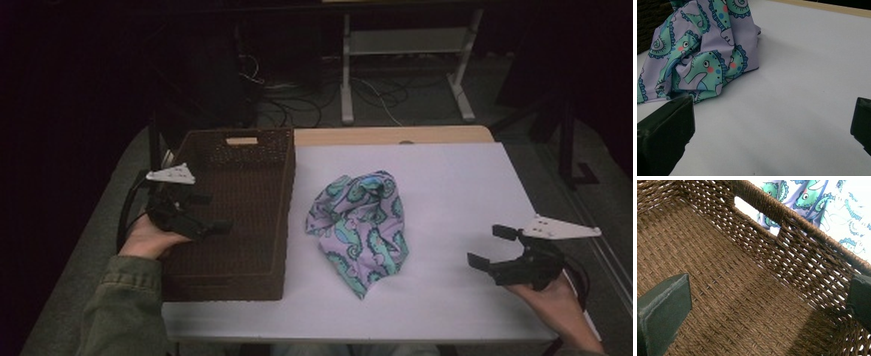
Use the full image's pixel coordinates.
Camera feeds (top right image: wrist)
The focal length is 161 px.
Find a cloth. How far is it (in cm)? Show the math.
Location: (702, 47)
Edges: (649, 52), (757, 52)
Apparent size = 757 - 649 = 108 px
Actual size ≈ 16.2 cm
Depth = focal length × actual size / apparent size = 161 × 16.2 / 108 = 24.1 cm
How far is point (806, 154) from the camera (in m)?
0.16
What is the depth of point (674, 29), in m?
0.24
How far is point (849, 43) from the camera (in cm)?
28.1
